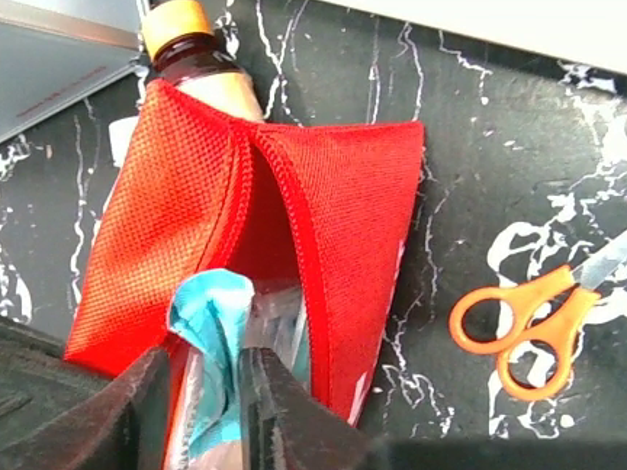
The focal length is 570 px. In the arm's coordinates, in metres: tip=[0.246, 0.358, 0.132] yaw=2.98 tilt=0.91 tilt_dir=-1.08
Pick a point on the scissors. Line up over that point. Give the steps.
Scissors: at (558, 331)
Spot straight below the gripper: (204, 357)
Offset right in the picture ≈ 0.069 m
Offset up in the picture ≈ -0.006 m (measured parallel to the ground, though from here the point appears above the landing spot)
Picture right, in the arm's axes = (cos(yaw), sin(yaw)) = (cos(2.98), sin(2.98)) = (-0.987, 0.161)
Picture up, in the arm's axes = (-sin(yaw), cos(yaw)) = (-0.161, -0.987)
Move = offset right × picture right + offset up × picture up = 0.069 × (-0.987, 0.161) + (-0.006) × (-0.161, -0.987) = (-0.067, 0.017) m
Goal = tip + move = (0.246, 0.358) + (-0.067, 0.017) = (0.179, 0.375) m
Length of the move = √((-0.067)² + 0.017²) = 0.069 m
Lined up already (within 0.02 m)? 0.069 ≥ 0.02, so no
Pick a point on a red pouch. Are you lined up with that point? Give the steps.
Red pouch: at (270, 202)
Spot straight below the gripper: (204, 357)
Offset right in the picture ≈ 0.016 m
Offset up in the picture ≈ 0.040 m
Picture right, in the arm's axes = (cos(yaw), sin(yaw)) = (cos(2.98), sin(2.98)) = (-0.987, 0.161)
Picture up, in the arm's axes = (-sin(yaw), cos(yaw)) = (-0.161, -0.987)
Move = offset right × picture right + offset up × picture up = 0.016 × (-0.987, 0.161) + 0.040 × (-0.161, -0.987) = (-0.022, -0.037) m
Goal = tip + move = (0.246, 0.358) + (-0.022, -0.037) = (0.224, 0.321) m
Length of the move = √((-0.022)² + (-0.037)²) = 0.043 m
Lined up (within 0.02 m)? 0.043 ≥ 0.02, so no
